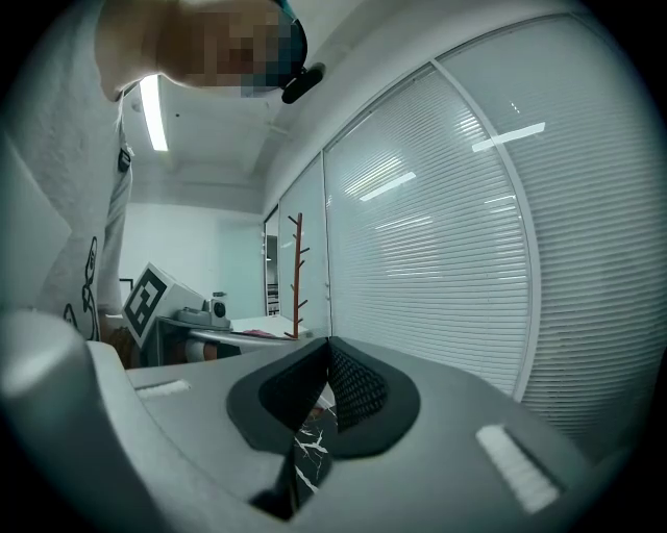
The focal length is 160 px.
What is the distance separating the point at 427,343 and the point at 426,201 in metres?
0.67

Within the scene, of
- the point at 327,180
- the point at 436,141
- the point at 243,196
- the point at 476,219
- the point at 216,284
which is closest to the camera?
the point at 476,219

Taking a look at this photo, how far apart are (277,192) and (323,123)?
1352 millimetres

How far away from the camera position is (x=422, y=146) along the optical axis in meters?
0.64

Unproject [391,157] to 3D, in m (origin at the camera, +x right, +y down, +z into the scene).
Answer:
(0.344, -0.636, 0.795)

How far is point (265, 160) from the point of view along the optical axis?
2.85 m

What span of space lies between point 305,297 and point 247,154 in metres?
3.03

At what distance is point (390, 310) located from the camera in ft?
2.65

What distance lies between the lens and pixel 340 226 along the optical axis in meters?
1.16

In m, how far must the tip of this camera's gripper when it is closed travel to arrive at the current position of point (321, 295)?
1.24

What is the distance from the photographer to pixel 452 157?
20.82 inches

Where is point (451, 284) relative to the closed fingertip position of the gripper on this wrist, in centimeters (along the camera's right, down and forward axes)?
(50.6, 3.0, 46.3)

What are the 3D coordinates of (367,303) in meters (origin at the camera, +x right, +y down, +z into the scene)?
(0.210, 0.236, 0.939)

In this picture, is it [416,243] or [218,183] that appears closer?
[416,243]

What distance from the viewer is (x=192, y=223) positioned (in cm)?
241.2

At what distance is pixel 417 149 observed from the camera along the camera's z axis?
0.66 m

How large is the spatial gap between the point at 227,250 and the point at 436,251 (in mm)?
3358

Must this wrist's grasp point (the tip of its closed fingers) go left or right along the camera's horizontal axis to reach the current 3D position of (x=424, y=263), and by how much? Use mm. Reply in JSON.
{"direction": "right", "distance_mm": 431}

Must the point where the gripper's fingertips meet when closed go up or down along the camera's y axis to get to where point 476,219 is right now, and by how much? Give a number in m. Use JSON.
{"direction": "up", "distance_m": 0.236}

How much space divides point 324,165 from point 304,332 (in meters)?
1.64

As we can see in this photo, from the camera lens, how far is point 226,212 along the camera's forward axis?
9.243ft

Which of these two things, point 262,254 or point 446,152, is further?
point 262,254

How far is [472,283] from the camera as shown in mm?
501

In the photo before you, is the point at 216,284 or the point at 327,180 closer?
the point at 327,180

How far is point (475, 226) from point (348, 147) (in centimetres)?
109.1

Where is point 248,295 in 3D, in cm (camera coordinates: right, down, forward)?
(-171.4, 61.1, 295.0)

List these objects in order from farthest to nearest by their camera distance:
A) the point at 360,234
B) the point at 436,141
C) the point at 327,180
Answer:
the point at 327,180 → the point at 360,234 → the point at 436,141
